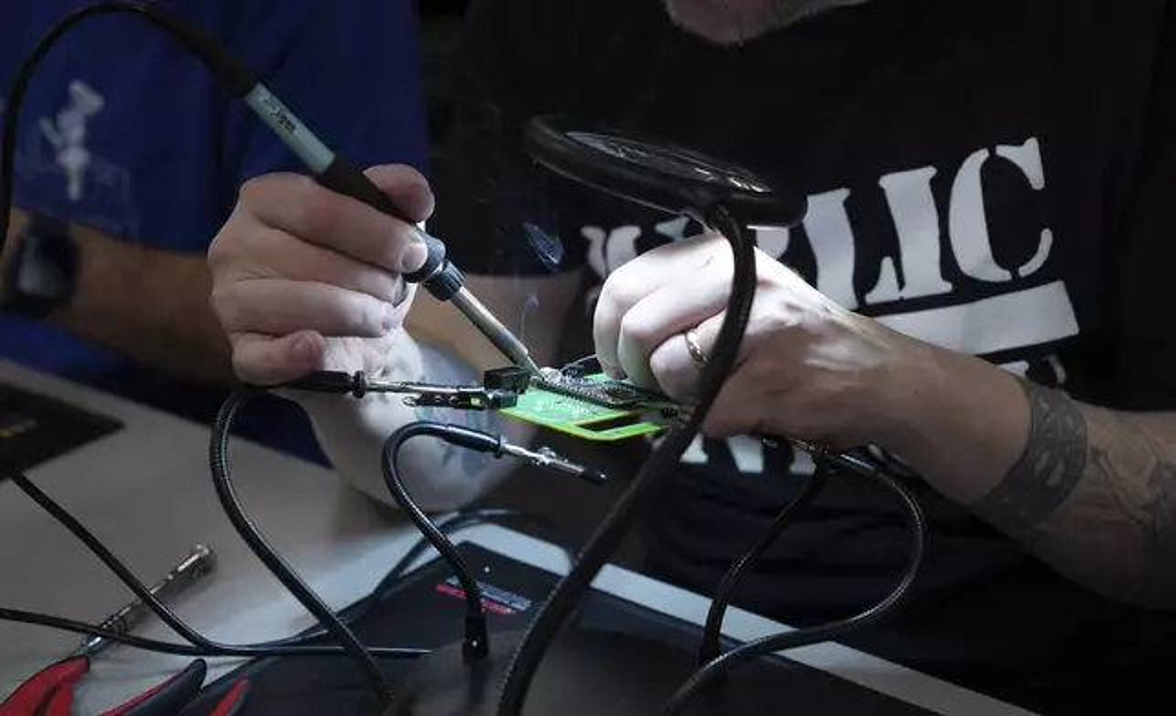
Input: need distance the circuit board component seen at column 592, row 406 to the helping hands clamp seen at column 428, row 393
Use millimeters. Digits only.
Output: 85
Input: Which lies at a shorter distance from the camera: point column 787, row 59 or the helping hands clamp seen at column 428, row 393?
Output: helping hands clamp seen at column 428, row 393
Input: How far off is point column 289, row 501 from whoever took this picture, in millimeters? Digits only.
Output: 1222
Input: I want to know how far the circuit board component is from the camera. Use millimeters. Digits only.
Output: 923
